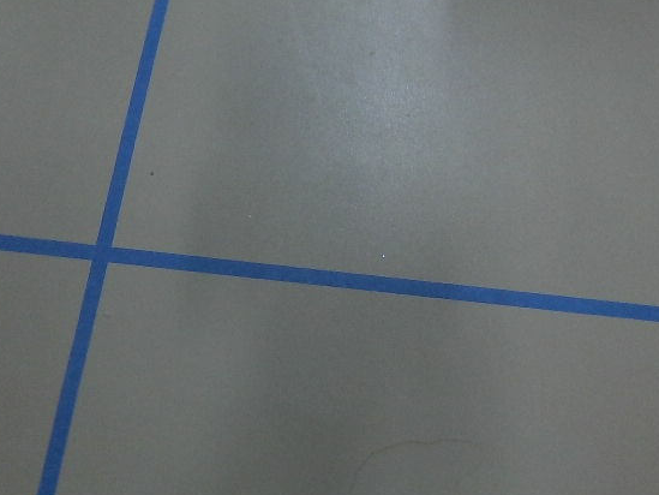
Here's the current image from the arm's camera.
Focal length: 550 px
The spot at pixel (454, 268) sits 35.5 cm from the camera.
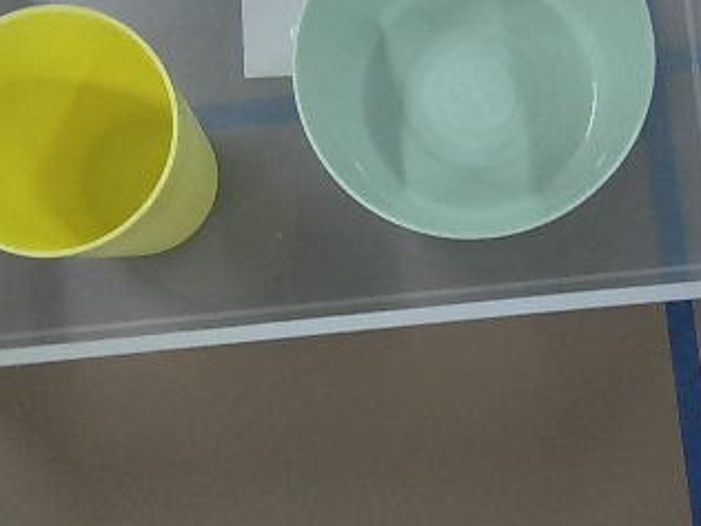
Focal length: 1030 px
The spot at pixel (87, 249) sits 31.5 cm from the camera.
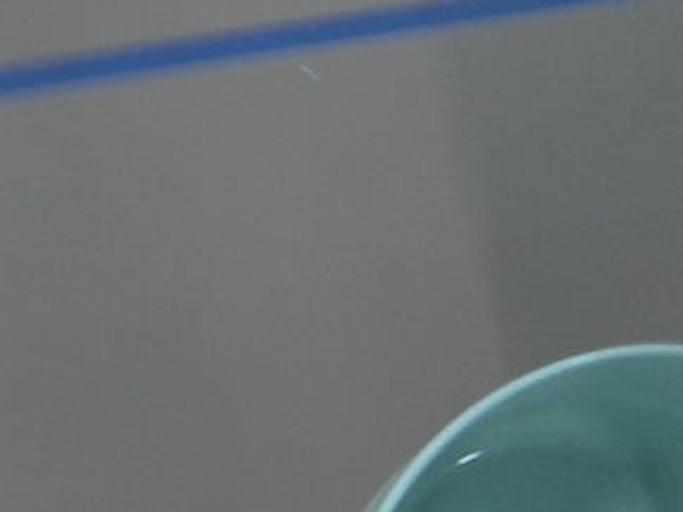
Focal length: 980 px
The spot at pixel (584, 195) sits 35.0 cm from the camera.
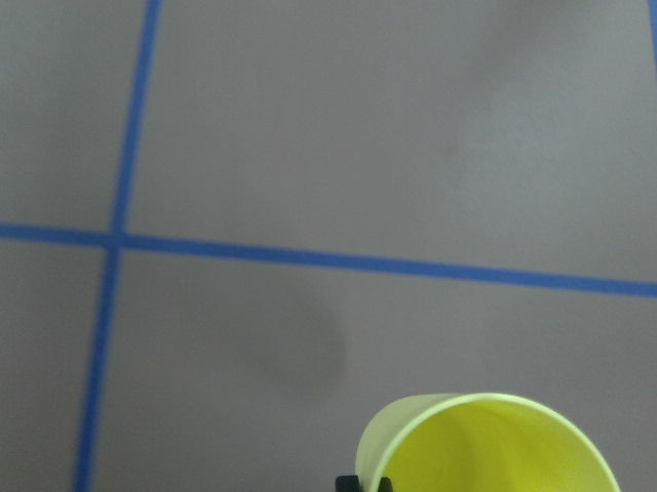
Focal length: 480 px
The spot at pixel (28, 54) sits 35.2 cm from the camera.
